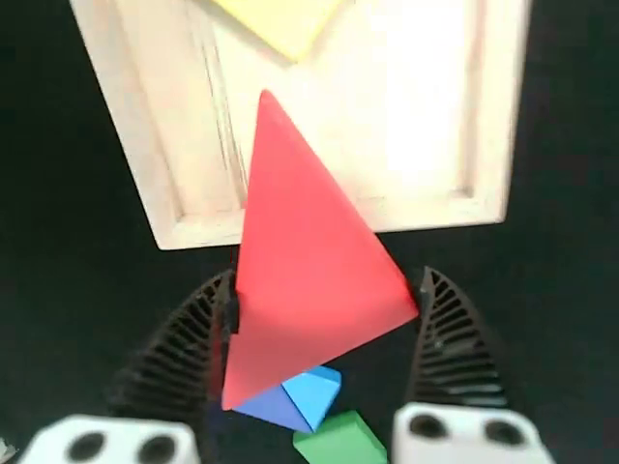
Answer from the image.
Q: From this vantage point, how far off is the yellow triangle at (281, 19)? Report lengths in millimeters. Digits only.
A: 130
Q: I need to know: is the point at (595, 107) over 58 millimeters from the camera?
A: yes
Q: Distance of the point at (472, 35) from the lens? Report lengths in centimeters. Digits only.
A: 13.1
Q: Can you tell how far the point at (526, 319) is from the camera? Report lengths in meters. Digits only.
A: 0.187
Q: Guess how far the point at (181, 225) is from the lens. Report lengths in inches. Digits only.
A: 6.4
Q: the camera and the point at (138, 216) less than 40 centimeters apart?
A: yes
